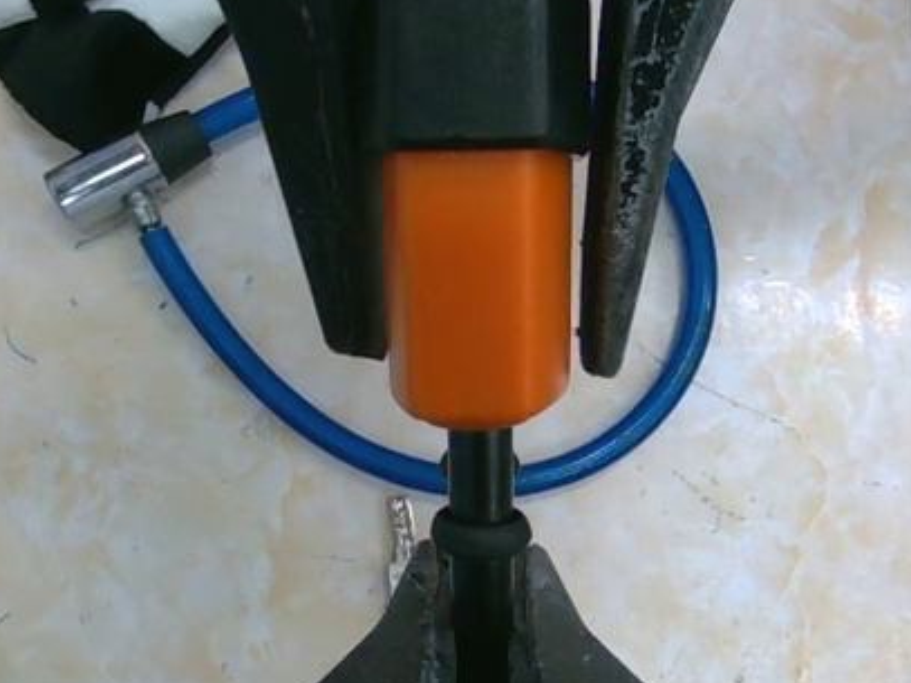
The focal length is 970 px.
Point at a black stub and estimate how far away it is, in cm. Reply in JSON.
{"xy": [482, 21], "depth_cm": 8.8}
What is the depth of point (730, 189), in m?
0.385
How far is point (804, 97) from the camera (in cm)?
39.1
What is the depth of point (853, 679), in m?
0.357
